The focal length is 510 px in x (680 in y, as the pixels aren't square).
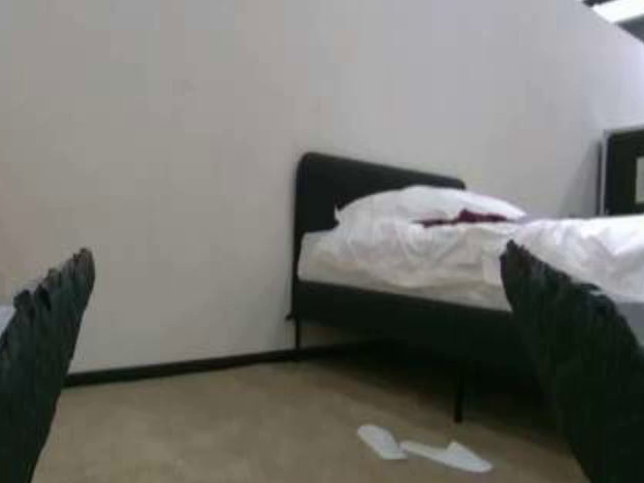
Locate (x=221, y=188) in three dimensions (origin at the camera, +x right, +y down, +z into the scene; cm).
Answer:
(-49.2, -19.3, 241.2)

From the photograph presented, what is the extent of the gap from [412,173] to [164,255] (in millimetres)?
1633

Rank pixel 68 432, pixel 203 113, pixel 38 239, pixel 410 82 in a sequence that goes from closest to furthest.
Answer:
1. pixel 68 432
2. pixel 38 239
3. pixel 203 113
4. pixel 410 82

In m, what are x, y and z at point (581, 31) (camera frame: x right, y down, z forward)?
(2.113, -1.293, 4.499)

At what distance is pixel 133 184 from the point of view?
84.13 inches

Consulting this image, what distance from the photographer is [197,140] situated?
233.0cm

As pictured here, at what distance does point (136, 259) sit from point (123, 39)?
0.709 m

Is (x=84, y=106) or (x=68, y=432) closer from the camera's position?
(x=68, y=432)

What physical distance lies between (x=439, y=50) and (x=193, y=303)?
2.057m

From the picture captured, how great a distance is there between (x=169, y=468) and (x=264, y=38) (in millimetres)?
1724

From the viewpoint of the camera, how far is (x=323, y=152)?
2801mm

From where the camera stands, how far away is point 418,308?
2078mm

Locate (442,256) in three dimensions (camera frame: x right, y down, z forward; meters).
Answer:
(0.450, 0.045, 1.998)

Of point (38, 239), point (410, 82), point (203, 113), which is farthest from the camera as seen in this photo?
point (410, 82)

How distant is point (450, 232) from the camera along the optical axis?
2.020 metres

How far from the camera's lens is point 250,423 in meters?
1.737

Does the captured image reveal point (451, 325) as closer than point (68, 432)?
No

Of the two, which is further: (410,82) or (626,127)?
(626,127)

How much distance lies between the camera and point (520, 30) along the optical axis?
12.921 feet

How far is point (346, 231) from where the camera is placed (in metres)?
2.461

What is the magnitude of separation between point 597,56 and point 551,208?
1.183 meters

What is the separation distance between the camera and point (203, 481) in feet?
4.249

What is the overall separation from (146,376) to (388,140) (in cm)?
176.4
